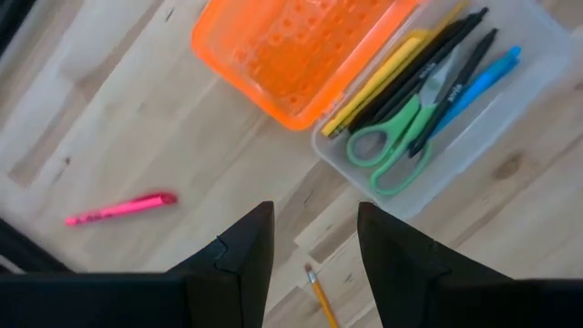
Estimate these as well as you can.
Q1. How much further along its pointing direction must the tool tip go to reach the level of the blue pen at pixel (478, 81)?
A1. 194 millimetres

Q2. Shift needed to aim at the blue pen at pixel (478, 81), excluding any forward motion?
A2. 166 millimetres right and 36 millimetres up

